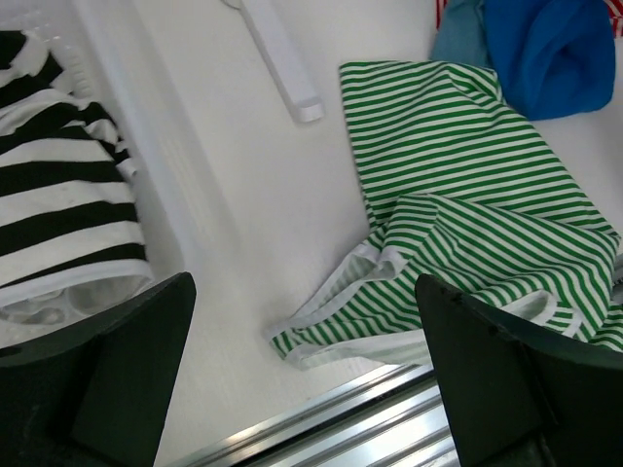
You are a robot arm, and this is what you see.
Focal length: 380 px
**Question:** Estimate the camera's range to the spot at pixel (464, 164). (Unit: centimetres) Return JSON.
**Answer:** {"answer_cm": 38.9}

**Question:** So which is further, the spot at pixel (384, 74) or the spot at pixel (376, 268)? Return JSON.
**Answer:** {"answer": "spot at pixel (384, 74)"}

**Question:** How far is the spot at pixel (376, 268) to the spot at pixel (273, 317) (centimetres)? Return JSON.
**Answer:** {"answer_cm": 11.1}

